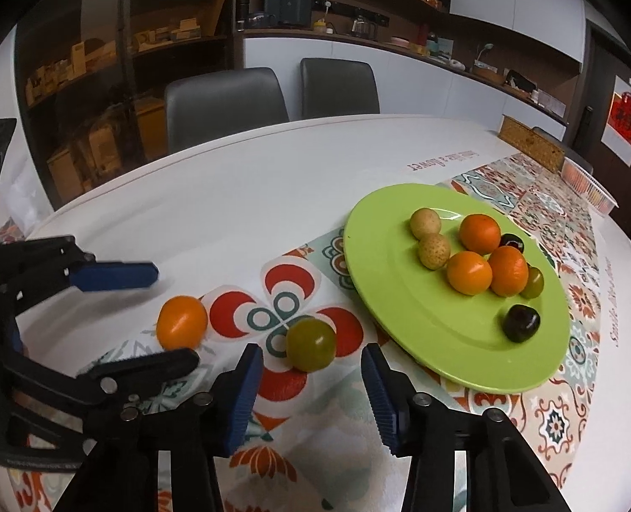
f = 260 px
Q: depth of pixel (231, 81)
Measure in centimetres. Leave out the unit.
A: 65.6
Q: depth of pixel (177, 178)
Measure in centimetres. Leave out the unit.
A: 29.7
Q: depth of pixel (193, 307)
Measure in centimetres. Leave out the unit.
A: 13.4
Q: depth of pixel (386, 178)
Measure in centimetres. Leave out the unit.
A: 30.9
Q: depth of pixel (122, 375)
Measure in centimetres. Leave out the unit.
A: 7.6
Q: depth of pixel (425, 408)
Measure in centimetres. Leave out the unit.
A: 6.8
